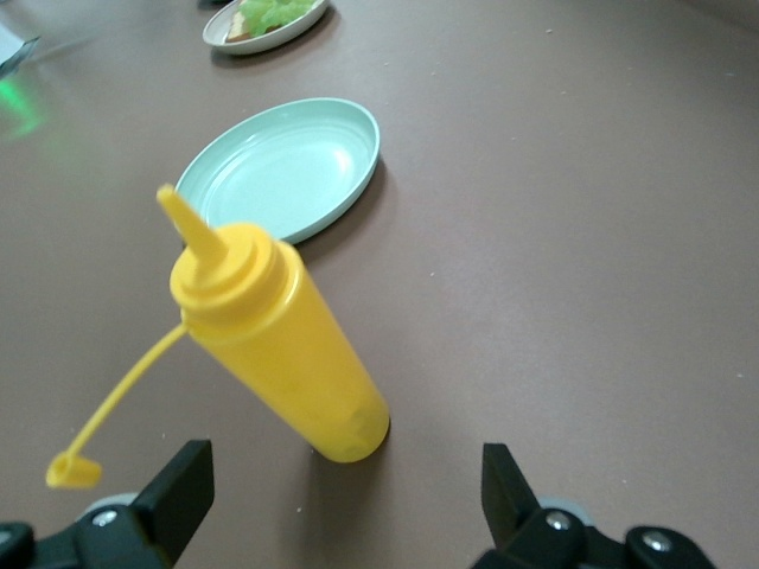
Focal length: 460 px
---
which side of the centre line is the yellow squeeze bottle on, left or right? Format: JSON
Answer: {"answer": "left"}
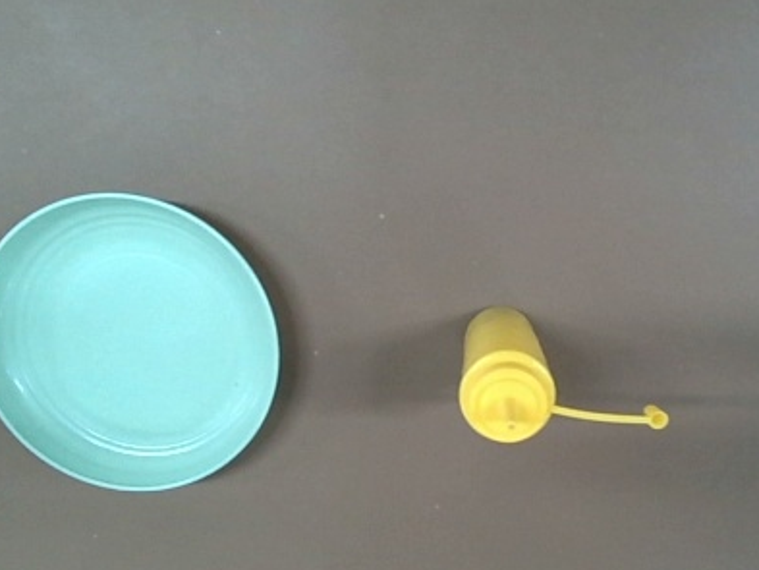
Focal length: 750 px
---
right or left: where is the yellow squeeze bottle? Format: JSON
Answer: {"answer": "right"}
